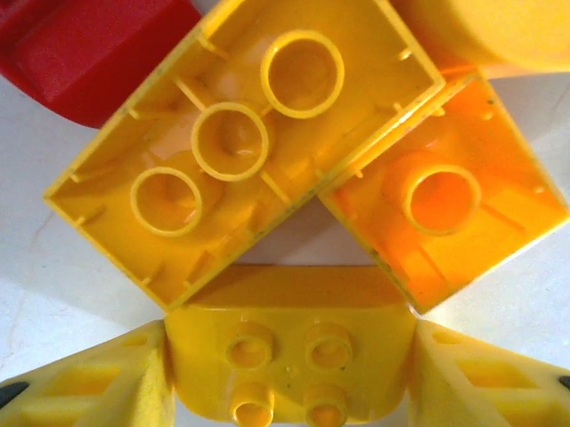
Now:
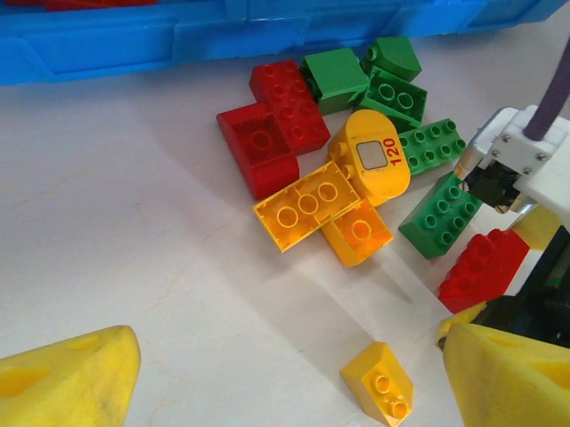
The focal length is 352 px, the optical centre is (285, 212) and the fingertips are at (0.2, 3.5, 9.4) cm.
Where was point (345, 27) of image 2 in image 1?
out of view
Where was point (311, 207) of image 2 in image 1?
[241, 154]
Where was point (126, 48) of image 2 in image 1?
out of view
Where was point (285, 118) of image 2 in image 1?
out of view
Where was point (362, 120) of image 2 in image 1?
out of view
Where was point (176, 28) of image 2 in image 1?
out of view
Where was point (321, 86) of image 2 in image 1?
out of view
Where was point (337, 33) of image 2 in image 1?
out of view
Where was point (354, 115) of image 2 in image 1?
out of view
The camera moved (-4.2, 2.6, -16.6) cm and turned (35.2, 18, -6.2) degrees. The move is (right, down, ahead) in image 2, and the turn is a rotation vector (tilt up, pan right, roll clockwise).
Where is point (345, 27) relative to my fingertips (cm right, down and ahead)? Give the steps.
In image 1: out of view, so can't triangulate
Estimated depth ≈ 24.1 cm
Right of the camera ≈ 4.1 cm
Down from the camera ≈ -12.9 cm
From the fingertips = (right, down, depth) - fingertips = (4.1, -12.9, 24.1) - (0.2, 3.5, 9.4) = (3.9, -16.4, 14.7) cm
Between the fingers? no
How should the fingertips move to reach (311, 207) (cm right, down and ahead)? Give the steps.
In image 1: (241, 154)
Lens distortion: small
Without the rotation = (241, 154) rotated by (-35.2, -18, 6.2) degrees = (100, 377)
Disparity in x = 100 - 311 = -211 px
Pixels from centre = 100 - 285 = -185 px
Depth = (focal length × move right - pixels from centre × move ahead) / disparity = (352 × (-4.2) - (-185) × (-16.6)) / (-211) = (-1478.4 - 3071) / (-211) = -4549.4 / (-211) = 21.6 cm
Right of the camera = (x - centre x) × depth / focal length = (311 - 285) × 21.6 / 352 = 1.6 cm
Down from the camera = (y - centre y) × depth / focal length = (207 - 212) × 21.6 / 352 = -0.3 cm
From the fingertips = (right, down, depth) - fingertips = (1.6, -0.3, 21.6) - (0.2, 3.5, 9.4) = (1.4, -3.8, 12.2) cm
Between the fingers? no
